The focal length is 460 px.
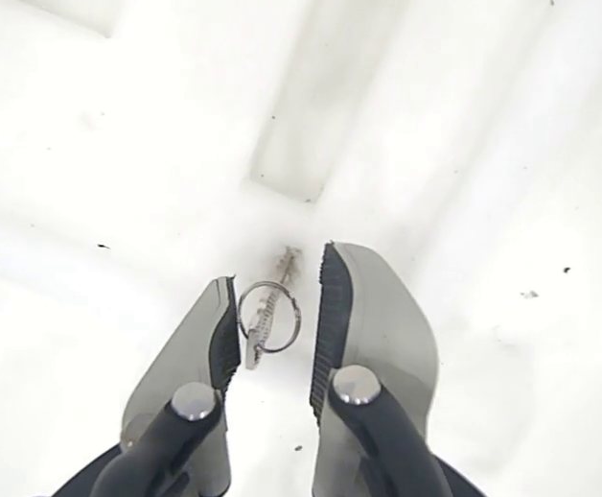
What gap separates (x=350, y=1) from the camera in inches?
4.79

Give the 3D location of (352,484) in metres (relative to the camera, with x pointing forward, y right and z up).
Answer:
(0.074, 0.008, -0.040)

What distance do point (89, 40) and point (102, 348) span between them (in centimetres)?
13.1

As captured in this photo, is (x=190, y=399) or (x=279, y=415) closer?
(x=190, y=399)

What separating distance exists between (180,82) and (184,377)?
0.270ft

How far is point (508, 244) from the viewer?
17.0 centimetres

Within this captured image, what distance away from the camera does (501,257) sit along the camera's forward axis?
17.2 centimetres

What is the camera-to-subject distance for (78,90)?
0.132m

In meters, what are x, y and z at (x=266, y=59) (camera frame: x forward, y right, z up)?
(0.127, -0.010, 0.051)

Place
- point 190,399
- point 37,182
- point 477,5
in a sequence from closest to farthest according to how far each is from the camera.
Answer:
point 190,399, point 477,5, point 37,182

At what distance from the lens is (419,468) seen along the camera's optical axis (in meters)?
0.068

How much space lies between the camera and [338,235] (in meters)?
0.139

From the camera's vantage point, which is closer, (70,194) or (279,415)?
(70,194)

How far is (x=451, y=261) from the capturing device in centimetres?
13.6

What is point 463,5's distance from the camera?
118 millimetres

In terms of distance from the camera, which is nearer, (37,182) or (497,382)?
(37,182)

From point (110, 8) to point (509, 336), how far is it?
0.178 m

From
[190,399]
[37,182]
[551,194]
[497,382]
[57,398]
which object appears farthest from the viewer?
[57,398]

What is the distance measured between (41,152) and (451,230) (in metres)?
0.124

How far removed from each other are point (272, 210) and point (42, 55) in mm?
79

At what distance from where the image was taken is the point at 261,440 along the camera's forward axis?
0.211m

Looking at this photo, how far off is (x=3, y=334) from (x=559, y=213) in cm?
23.9

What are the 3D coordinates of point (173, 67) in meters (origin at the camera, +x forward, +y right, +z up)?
(0.129, -0.036, 0.050)
